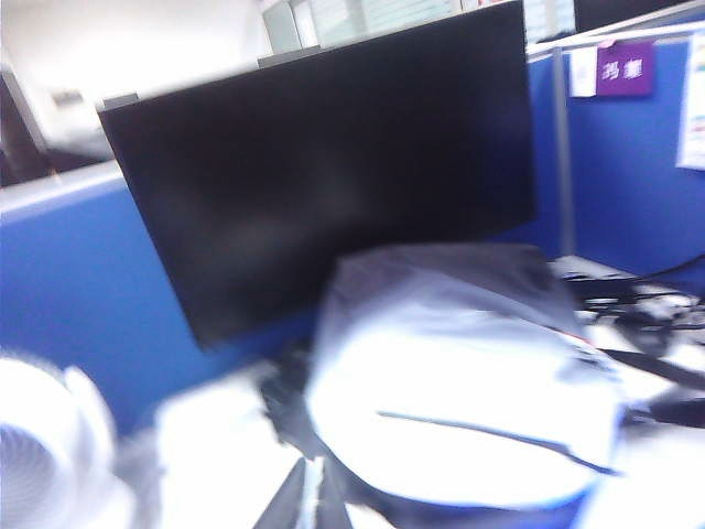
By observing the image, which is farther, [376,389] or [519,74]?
[519,74]

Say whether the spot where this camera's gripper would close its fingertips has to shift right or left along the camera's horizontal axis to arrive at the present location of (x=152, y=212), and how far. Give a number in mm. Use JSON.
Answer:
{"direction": "left", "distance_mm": 256}

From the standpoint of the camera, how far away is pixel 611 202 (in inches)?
40.16

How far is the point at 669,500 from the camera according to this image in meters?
0.573

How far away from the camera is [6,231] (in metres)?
0.711

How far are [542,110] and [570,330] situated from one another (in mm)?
567

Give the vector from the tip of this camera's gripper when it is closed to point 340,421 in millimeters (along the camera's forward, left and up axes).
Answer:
(402, 12, -117)

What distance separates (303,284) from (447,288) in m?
0.228

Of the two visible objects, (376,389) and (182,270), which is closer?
(376,389)

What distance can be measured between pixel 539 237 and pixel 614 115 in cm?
30.3

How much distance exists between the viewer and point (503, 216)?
2.857 feet

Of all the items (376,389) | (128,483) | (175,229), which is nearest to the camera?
(376,389)

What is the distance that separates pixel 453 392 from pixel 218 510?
13.95 inches

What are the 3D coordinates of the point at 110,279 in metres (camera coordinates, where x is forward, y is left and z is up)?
(0.786, 0.392, -0.021)

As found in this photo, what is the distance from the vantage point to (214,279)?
70.1 centimetres

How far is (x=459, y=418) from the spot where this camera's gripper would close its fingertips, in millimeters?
397

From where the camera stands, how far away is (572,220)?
1.142m

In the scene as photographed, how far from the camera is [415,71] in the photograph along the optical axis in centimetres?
71.3

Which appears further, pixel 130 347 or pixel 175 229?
pixel 130 347

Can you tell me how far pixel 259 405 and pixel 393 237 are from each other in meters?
0.349

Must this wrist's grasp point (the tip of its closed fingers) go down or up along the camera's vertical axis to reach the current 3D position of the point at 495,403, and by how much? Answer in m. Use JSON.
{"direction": "down", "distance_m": 0.097}

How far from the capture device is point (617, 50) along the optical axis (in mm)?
876

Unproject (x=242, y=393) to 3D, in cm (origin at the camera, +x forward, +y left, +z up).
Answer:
(85.4, 20.3, -21.9)

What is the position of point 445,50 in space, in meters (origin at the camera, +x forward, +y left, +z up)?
(0.720, -0.120, 0.309)

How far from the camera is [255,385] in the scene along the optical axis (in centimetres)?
87.1

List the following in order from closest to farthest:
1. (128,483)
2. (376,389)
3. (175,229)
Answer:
(376,389) < (175,229) < (128,483)

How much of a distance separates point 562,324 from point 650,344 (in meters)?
0.156
